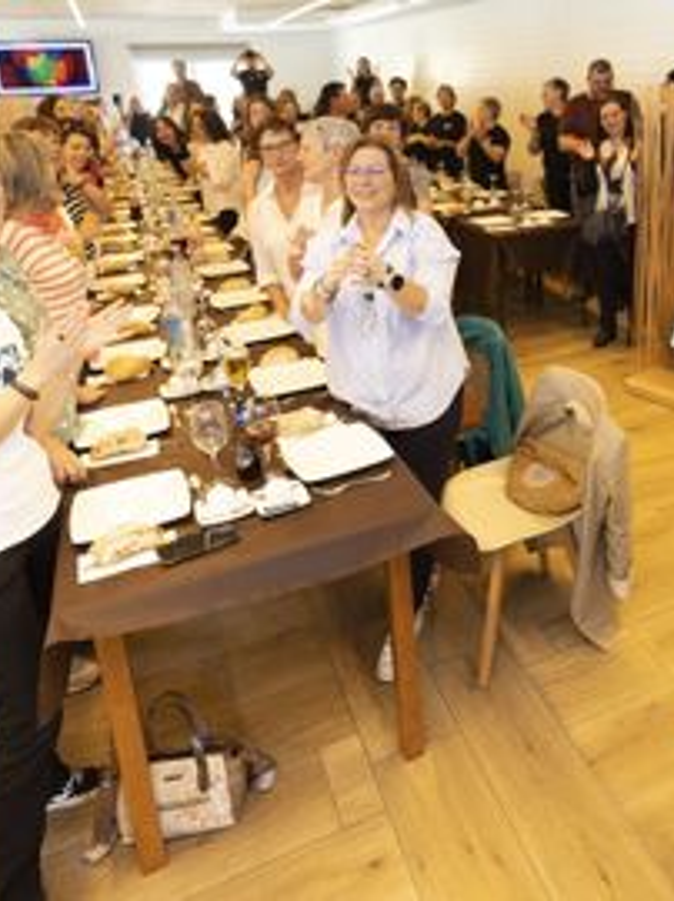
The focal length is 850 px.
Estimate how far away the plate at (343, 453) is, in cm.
223.4
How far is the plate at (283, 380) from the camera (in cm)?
279.7
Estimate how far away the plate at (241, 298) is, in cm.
390.8
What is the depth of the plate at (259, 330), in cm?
338.3
